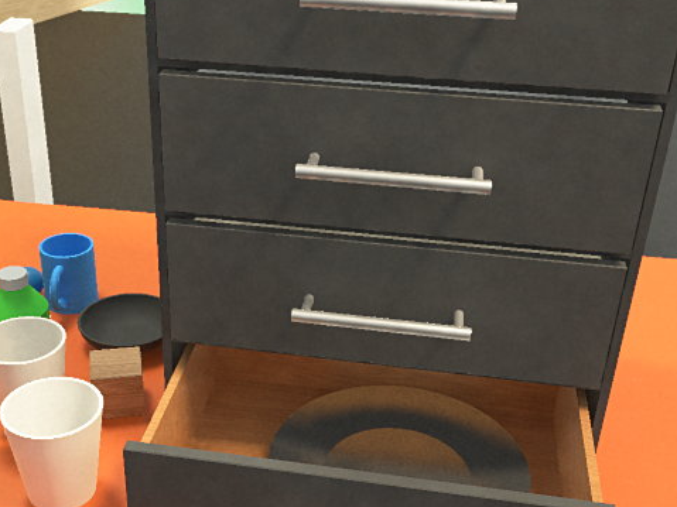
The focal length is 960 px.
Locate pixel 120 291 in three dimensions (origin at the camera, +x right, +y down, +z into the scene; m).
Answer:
(-0.279, 0.049, 1.211)

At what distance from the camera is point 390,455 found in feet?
3.06

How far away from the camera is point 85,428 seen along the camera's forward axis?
817 mm

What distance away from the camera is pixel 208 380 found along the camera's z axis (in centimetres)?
99.8

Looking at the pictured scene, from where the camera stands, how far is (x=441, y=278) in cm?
80.3

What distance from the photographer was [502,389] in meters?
1.00

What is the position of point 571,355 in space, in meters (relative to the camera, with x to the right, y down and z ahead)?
(0.197, 0.087, 0.821)

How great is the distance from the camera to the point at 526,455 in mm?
950

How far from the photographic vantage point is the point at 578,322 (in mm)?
806

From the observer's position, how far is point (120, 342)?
1101 millimetres

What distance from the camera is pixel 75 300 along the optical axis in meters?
1.15
